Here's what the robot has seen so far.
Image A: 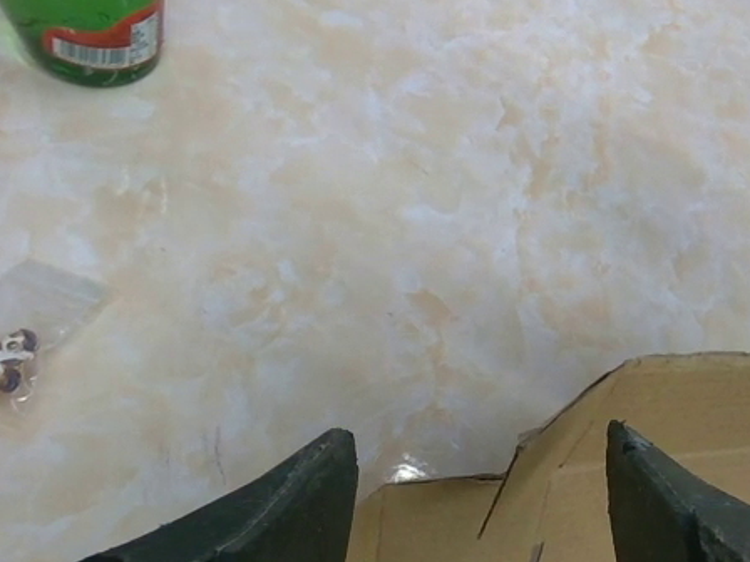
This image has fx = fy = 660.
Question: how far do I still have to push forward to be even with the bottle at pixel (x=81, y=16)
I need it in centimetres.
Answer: Roughly 19.5 cm.

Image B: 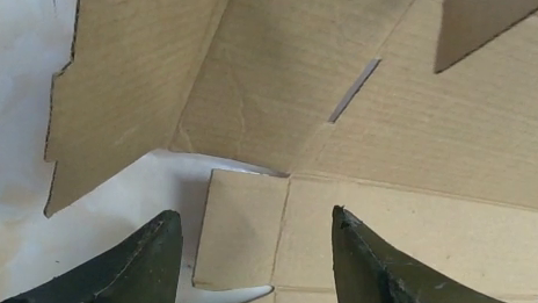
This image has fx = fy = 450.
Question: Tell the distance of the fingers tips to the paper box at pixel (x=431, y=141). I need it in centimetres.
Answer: Roughly 8.7 cm.

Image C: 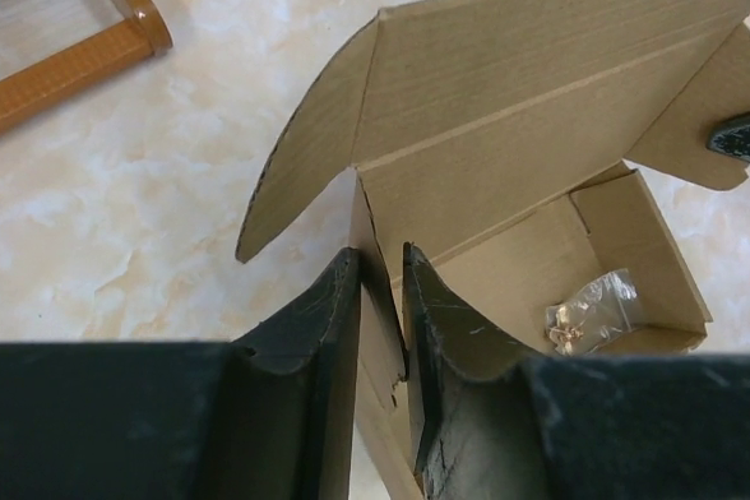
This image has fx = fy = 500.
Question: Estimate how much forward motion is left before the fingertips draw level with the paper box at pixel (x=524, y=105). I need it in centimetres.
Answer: Roughly 4.3 cm.

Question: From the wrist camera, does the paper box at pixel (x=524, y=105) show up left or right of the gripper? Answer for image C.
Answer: Right.

